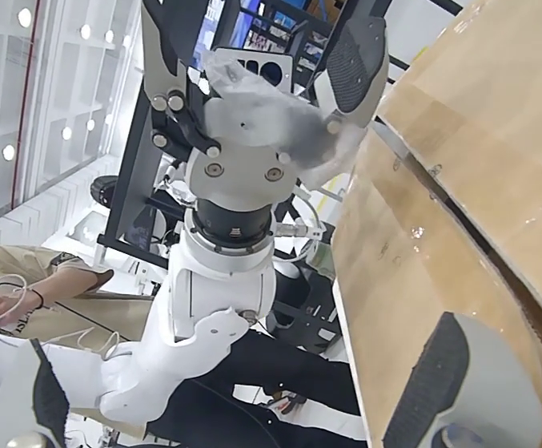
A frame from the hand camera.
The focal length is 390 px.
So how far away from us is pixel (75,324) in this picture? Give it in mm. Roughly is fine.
Pixel (75,324) is at a depth of 903 mm.
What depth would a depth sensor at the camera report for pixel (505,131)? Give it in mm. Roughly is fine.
The distance between the lens and pixel (505,131) is 197 mm.
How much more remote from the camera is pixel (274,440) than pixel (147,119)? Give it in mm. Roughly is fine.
Compared with pixel (147,119), pixel (274,440) is farther from the lens by 150 mm.
